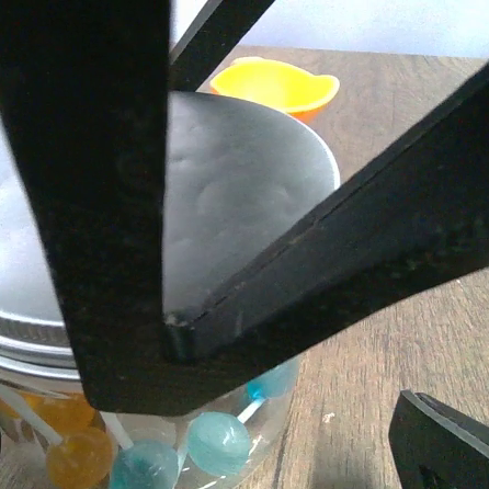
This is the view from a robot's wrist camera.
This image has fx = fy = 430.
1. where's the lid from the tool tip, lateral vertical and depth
Right by 0.4 inches, then up by 2.1 inches, then forward by 0.4 inches
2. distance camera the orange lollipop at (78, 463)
Approx. 3.2 inches
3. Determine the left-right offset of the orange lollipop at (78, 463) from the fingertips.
Left by 0.9 inches
